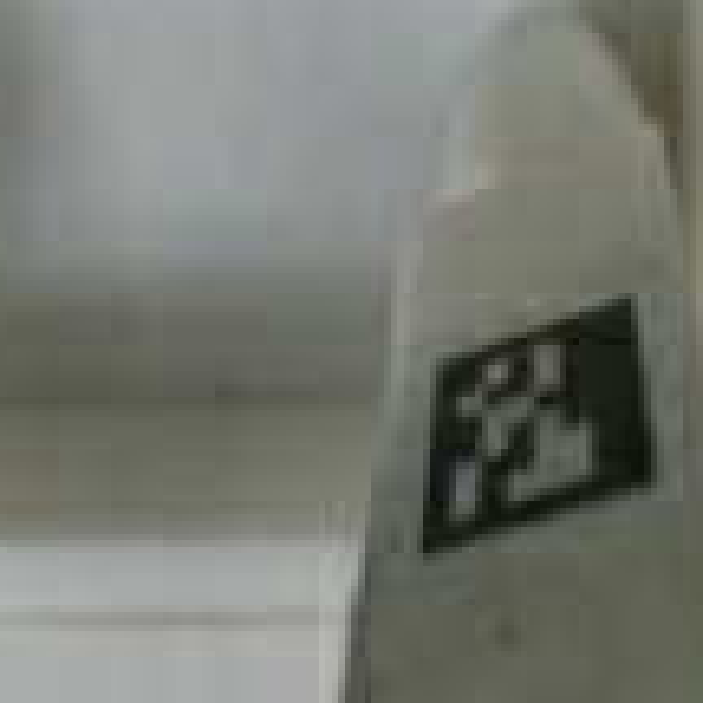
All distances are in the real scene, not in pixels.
Euclidean distance the spot at pixel x=120, y=133 to the spot at pixel x=576, y=576 - 4.2 inches
distance camera to the spot at pixel x=497, y=419 - 3.8 inches
depth to the spot at pixel x=452, y=471 - 3.7 inches
3D dist the spot at pixel x=3, y=680 to the spot at pixel x=452, y=471 - 3.6 inches
